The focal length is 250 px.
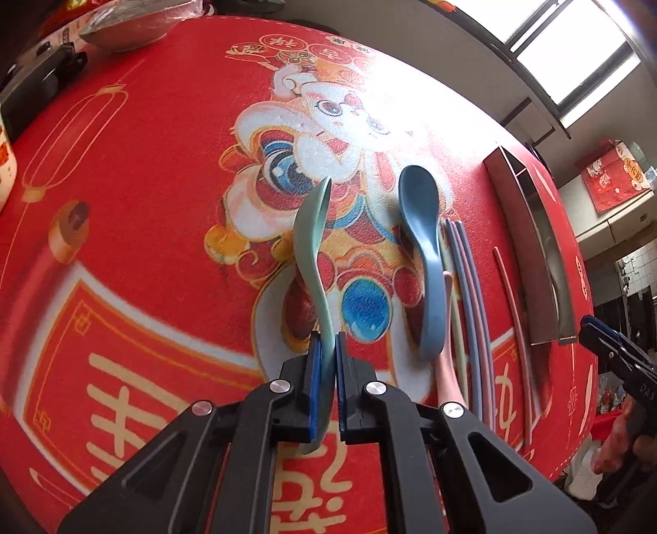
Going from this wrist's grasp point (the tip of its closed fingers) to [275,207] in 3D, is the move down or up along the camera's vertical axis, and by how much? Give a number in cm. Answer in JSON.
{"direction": "up", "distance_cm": 7.6}

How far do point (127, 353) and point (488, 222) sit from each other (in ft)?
1.094

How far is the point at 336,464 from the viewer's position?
11.2 centimetres

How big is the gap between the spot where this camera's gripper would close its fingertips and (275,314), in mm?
30

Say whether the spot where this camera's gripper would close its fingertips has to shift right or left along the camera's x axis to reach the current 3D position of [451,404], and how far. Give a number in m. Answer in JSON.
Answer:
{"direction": "right", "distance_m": 0.040}

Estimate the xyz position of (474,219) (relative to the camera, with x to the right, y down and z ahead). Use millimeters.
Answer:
(157, -57, 230)

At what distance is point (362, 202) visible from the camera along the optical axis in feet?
0.588

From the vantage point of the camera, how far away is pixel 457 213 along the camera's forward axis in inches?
8.65

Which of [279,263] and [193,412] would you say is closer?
[193,412]

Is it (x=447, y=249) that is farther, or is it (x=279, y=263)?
(x=447, y=249)

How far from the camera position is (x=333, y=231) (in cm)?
16.2

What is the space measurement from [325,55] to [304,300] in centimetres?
35.5

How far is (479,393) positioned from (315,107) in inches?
11.29

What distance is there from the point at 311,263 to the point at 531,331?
10.22 inches

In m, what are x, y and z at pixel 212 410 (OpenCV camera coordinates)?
(-0.034, 0.042, 0.063)

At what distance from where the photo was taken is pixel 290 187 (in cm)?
16.2

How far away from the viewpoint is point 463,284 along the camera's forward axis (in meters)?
0.184

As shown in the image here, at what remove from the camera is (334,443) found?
0.383 ft

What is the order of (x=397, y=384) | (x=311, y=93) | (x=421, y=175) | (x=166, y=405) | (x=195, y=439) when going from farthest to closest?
1. (x=311, y=93)
2. (x=421, y=175)
3. (x=397, y=384)
4. (x=166, y=405)
5. (x=195, y=439)

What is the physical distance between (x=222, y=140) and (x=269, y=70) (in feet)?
0.455

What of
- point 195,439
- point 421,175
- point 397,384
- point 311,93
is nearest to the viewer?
point 195,439

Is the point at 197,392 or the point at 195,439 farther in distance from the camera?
the point at 197,392

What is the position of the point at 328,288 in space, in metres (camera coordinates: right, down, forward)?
(0.001, 0.009, 0.147)

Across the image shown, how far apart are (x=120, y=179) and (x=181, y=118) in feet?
0.239

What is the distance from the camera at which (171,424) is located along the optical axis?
0.177 feet

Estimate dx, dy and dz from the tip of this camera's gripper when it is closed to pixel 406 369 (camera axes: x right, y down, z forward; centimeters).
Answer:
(5.1, 2.6, 1.6)

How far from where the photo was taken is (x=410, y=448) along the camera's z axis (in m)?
0.050
